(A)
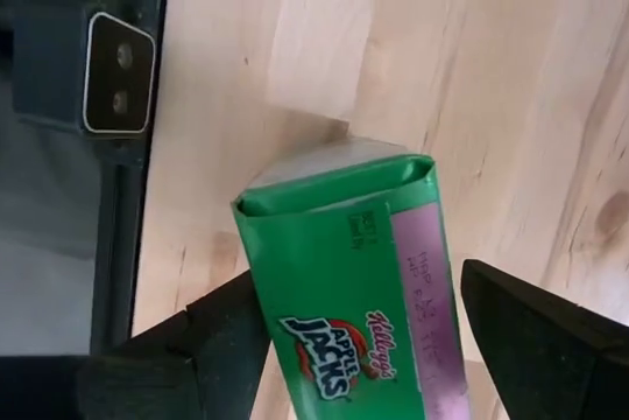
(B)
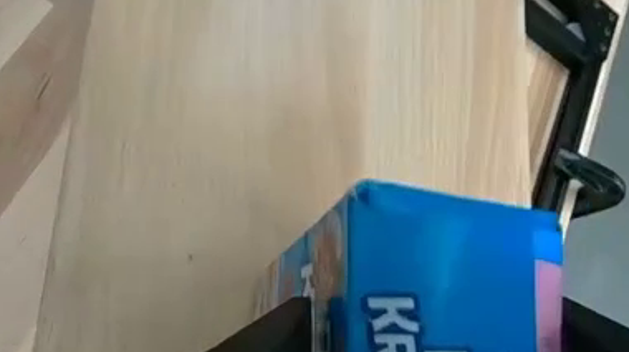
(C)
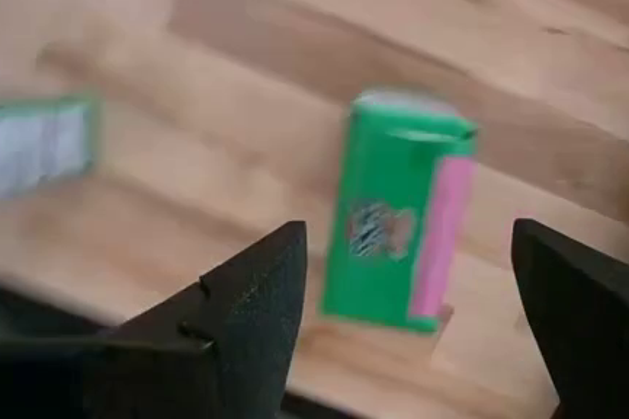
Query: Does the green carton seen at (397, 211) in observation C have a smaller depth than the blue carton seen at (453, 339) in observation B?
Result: Nope.
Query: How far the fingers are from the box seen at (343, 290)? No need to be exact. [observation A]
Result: 3 centimeters.
